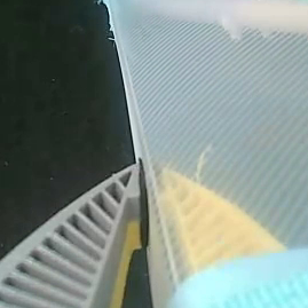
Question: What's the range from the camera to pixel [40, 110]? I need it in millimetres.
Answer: About 239 mm.

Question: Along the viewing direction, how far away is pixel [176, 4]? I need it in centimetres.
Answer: The depth is 21 cm.

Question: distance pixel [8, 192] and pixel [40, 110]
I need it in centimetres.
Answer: I get 4 cm.

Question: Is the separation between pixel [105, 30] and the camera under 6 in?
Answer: no

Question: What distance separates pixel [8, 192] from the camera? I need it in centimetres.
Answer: Estimated at 25 cm.

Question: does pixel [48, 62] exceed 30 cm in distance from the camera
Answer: no

